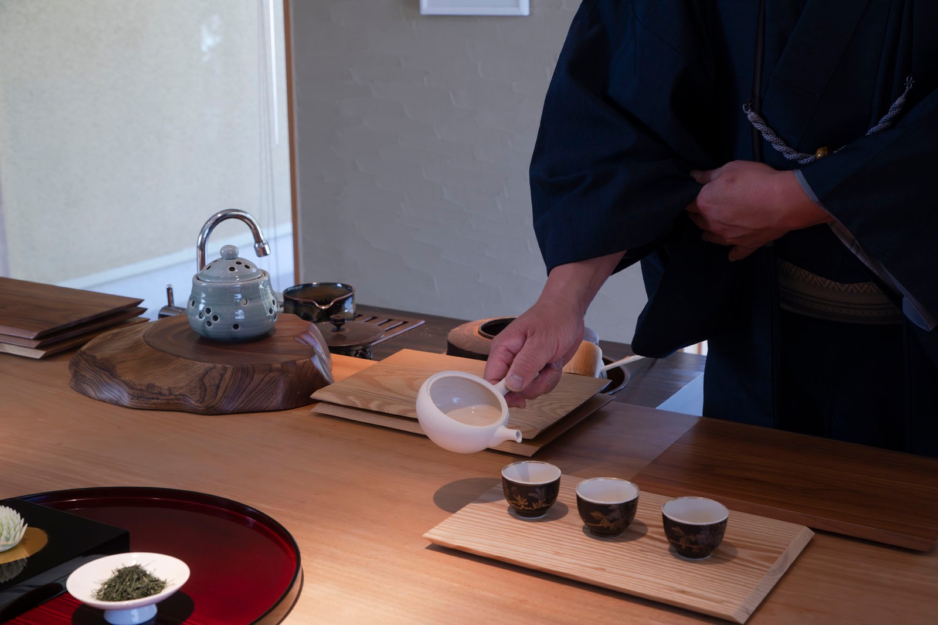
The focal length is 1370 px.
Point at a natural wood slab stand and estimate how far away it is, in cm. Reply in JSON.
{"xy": [203, 368], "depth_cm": 183.4}
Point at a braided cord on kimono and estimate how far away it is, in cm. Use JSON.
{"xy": [818, 155], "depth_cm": 167.7}
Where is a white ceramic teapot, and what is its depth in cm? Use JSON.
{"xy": [464, 412], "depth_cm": 157.8}
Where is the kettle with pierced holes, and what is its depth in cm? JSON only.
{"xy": [232, 289], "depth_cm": 191.9}
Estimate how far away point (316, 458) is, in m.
1.677
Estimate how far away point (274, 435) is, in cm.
175.0
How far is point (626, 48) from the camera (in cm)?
175.7
